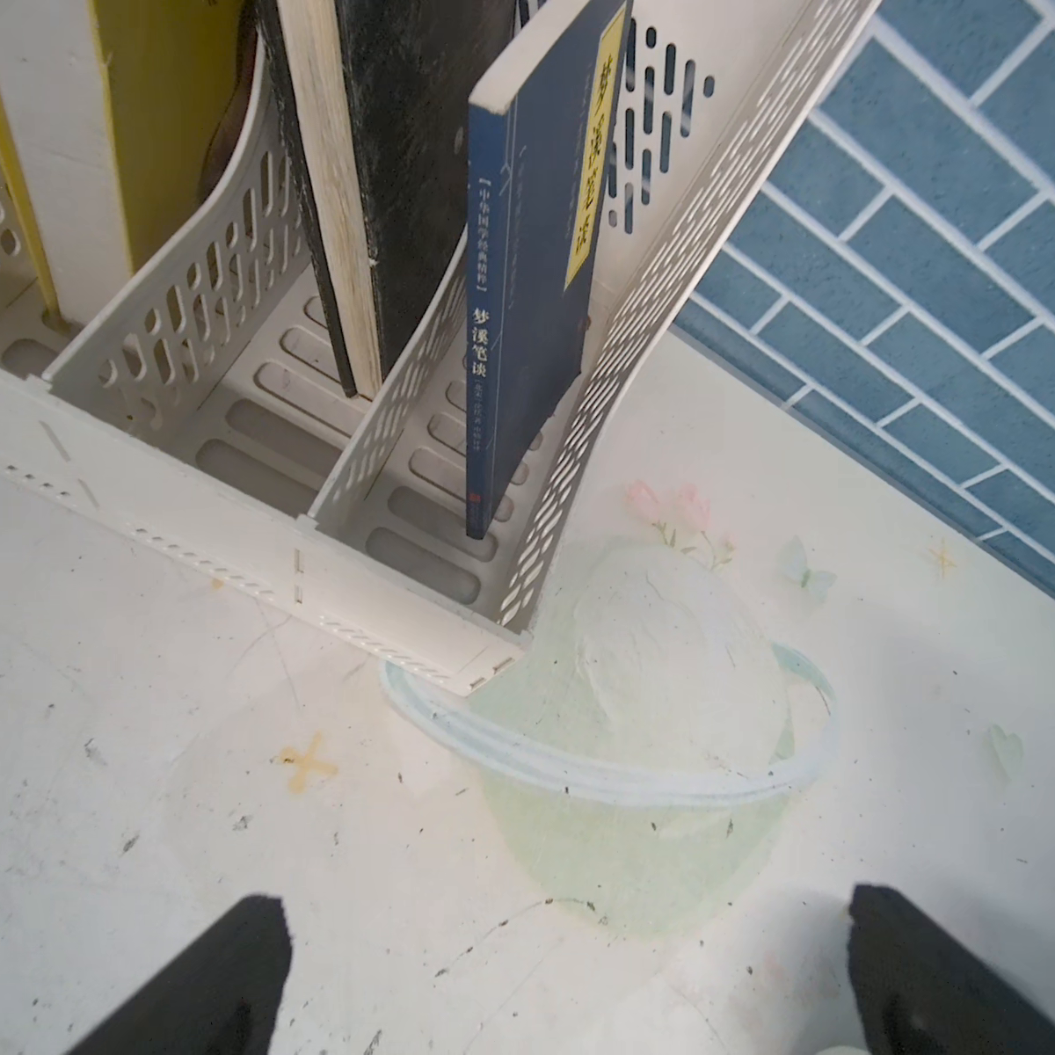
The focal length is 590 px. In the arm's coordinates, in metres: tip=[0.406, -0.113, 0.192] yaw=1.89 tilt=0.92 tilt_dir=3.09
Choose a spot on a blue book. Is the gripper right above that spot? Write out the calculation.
Blue book: pixel (541, 104)
Going straight down, the gripper lands at: (382, 845)
Error right in the image ≈ -0.004 m
Error up in the image ≈ 0.182 m
Image right, in the arm's axes = (cos(yaw), sin(yaw)) = (cos(1.89), sin(1.89)) = (-0.314, 0.949)
Image up, in the arm's axes = (-sin(yaw), cos(yaw)) = (-0.949, -0.314)
Move = error right · image right + error up · image up = -0.004 · (-0.314, 0.949) + 0.182 · (-0.949, -0.314) = (-0.171, -0.061) m
Target = tip + move = (0.406, -0.113) + (-0.171, -0.061) = (0.235, -0.174) m
Length of the move = √((-0.171)² + (-0.061)²) = 0.182 m
Lined up (within 0.02 m)? 0.182 ≥ 0.02, so no
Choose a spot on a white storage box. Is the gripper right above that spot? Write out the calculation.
White storage box: pixel (183, 423)
Going straight down, the gripper lands at: (382, 845)
Error right in the image ≈ -0.104 m
Error up in the image ≈ 0.164 m
Image right, in the arm's axes = (cos(yaw), sin(yaw)) = (cos(1.89), sin(1.89)) = (-0.314, 0.949)
Image up, in the arm's axes = (-sin(yaw), cos(yaw)) = (-0.949, -0.314)
Move = error right · image right + error up · image up = -0.104 · (-0.314, 0.949) + 0.164 · (-0.949, -0.314) = (-0.123, -0.150) m
Target = tip + move = (0.406, -0.113) + (-0.123, -0.150) = (0.283, -0.263) m
Length of the move = √((-0.123)² + (-0.150)²) = 0.194 m
Lined up (within 0.02 m)? 0.194 ≥ 0.02, so no
